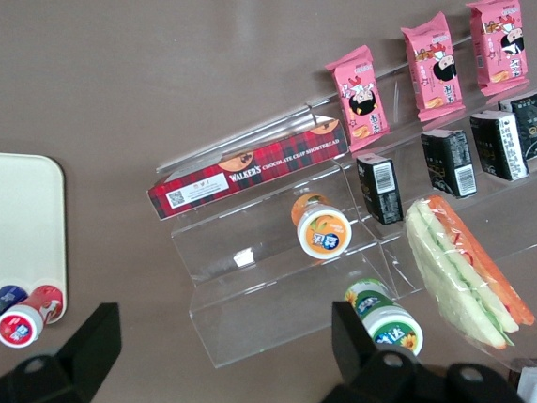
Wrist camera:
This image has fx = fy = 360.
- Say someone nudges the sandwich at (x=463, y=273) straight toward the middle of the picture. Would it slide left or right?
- Left
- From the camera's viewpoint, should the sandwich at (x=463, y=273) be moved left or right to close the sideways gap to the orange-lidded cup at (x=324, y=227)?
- Left
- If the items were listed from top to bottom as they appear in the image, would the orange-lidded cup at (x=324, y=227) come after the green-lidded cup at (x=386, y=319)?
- No
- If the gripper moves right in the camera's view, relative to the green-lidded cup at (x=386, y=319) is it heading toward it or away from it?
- Toward it
